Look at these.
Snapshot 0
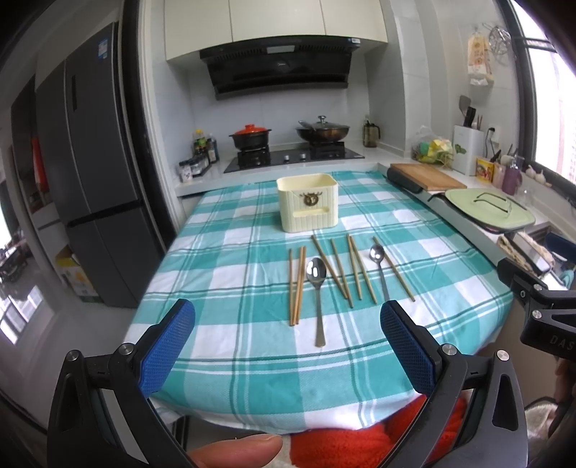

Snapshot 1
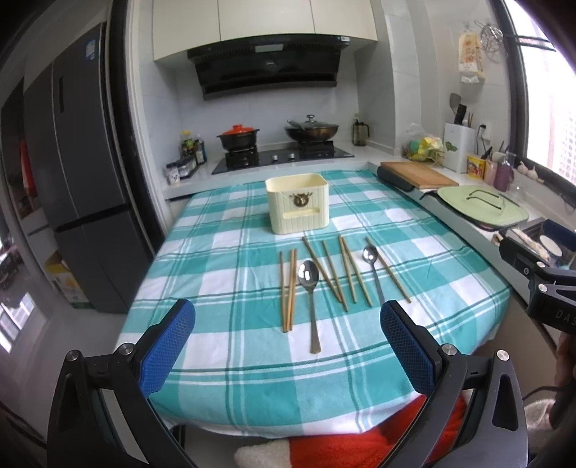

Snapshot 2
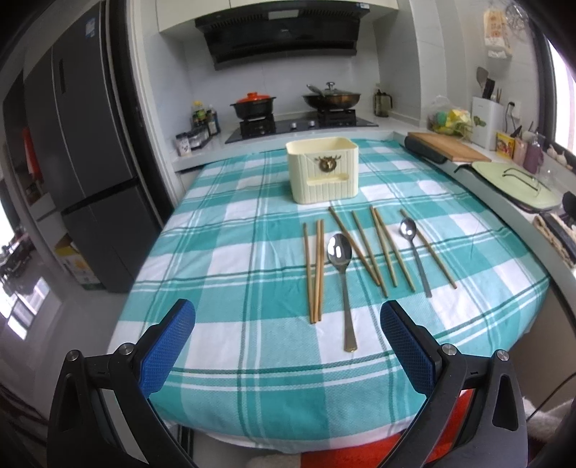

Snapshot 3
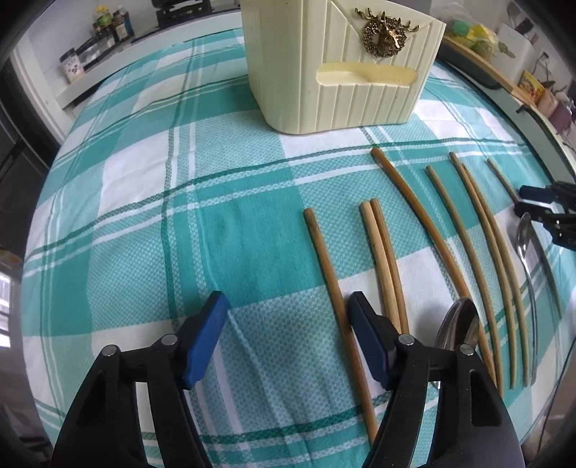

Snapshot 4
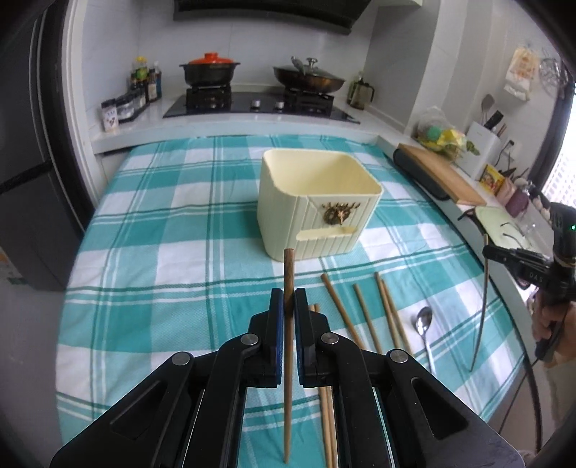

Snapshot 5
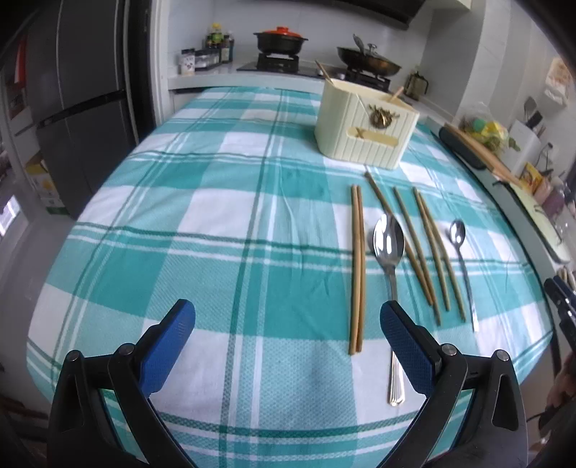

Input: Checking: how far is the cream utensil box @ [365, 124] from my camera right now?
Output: Approx. 12.0 in
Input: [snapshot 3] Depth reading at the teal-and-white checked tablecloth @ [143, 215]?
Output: Approx. 5.6 in
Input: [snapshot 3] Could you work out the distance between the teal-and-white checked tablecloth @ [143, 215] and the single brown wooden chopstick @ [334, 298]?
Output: Approx. 5.7 in
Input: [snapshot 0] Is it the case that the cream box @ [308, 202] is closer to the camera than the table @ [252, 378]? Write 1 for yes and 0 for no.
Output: 0
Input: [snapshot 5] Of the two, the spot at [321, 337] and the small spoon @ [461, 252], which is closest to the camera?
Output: The spot at [321, 337]
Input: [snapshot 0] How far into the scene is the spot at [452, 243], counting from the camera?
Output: Approx. 18.8 in
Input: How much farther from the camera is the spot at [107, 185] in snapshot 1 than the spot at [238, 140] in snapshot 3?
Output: 25.4 in
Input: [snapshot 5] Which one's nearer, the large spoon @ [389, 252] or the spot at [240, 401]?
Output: The spot at [240, 401]
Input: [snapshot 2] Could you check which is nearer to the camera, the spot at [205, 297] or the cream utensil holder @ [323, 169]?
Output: The spot at [205, 297]
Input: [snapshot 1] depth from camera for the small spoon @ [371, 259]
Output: Approx. 18.4 in
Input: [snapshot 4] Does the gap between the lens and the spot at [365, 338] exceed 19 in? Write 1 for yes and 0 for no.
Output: 0
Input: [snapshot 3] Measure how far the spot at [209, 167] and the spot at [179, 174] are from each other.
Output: Approx. 1.0 in
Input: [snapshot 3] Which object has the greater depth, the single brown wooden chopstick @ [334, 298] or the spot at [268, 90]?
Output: The spot at [268, 90]
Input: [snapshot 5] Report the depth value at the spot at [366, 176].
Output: Approx. 13.2 in
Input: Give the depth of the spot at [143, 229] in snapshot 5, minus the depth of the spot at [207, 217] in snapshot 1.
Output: -21.1 in
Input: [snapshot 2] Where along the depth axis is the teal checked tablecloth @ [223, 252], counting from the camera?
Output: Approx. 16.3 in
